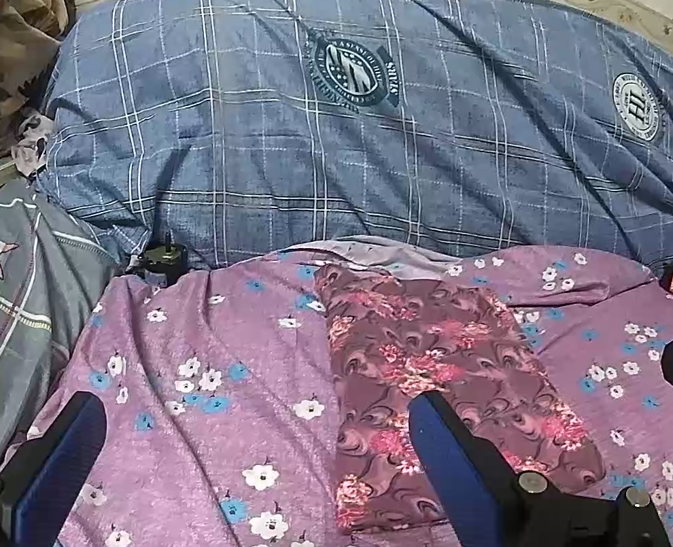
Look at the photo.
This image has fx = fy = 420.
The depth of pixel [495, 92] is 57 centimeters.
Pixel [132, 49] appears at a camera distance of 53 centimeters.
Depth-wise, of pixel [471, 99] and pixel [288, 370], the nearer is pixel [288, 370].
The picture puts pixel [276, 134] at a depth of 56 centimeters.
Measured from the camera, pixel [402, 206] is 59 centimeters away.
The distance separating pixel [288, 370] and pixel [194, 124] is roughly 39 centimeters.
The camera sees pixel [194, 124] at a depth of 56 centimeters.
